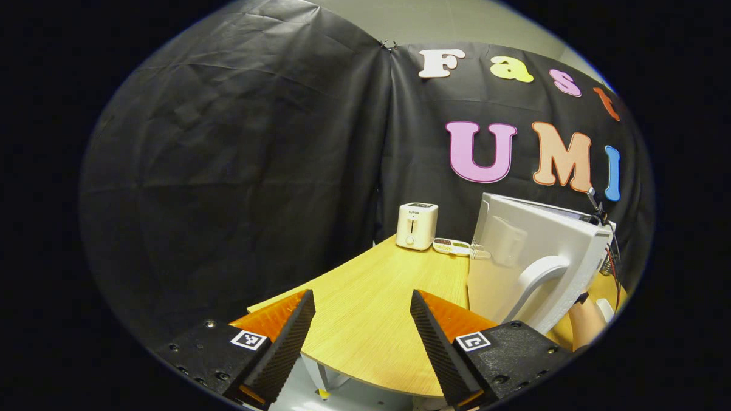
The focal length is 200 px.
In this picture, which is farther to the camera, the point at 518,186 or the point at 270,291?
the point at 518,186

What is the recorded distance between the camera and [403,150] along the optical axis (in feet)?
2.853

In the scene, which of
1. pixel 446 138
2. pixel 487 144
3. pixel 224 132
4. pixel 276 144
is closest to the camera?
pixel 224 132

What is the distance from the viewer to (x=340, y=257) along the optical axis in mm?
718

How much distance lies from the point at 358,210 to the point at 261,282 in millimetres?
478

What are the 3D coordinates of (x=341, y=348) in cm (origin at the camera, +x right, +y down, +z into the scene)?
(-2.9, 20.4, 18.0)

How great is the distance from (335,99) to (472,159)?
0.596 metres

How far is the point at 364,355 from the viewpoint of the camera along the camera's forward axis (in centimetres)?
17.1

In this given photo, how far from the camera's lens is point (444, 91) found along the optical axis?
72.3cm

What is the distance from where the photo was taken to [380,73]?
806mm

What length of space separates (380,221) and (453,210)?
34.0cm

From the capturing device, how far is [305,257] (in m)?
0.561

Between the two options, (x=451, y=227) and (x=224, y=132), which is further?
(x=451, y=227)

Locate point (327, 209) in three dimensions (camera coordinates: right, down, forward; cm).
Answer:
(-12.1, 1.3, 61.2)

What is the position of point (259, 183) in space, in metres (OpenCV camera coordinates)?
(-0.262, -0.063, 0.426)

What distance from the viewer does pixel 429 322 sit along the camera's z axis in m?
0.091

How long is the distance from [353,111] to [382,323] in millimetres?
745

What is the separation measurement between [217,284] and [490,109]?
1171mm

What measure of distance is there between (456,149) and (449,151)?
0.109 ft

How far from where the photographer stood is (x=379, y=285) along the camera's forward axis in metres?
0.360

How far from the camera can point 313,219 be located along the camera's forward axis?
0.574 metres

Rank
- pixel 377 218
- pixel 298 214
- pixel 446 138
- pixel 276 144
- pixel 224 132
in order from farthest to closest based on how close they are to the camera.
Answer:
pixel 377 218 → pixel 446 138 → pixel 298 214 → pixel 276 144 → pixel 224 132

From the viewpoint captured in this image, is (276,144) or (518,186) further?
(518,186)
